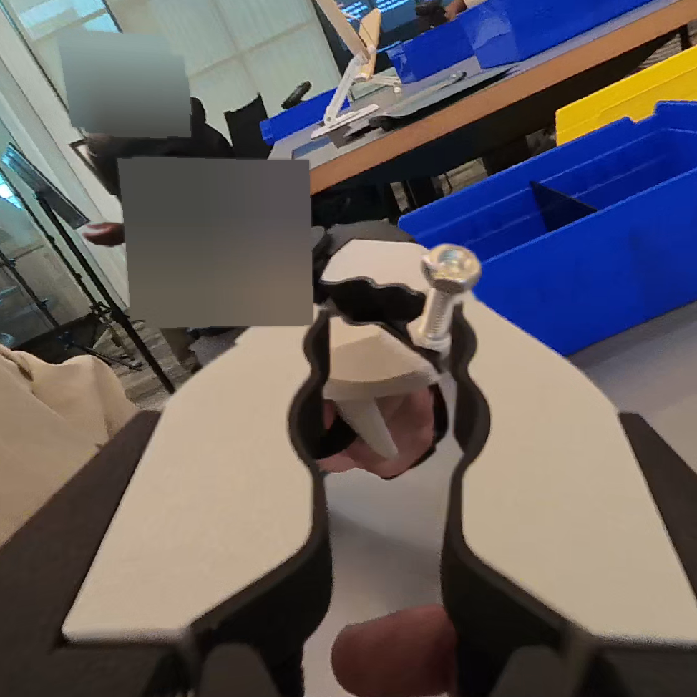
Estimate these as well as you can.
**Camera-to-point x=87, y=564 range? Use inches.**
2.8 in

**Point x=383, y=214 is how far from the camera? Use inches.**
39.7 in

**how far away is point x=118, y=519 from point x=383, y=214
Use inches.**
38.3 in

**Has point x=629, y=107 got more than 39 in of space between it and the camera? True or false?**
false

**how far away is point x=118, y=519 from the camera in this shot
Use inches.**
3.0 in

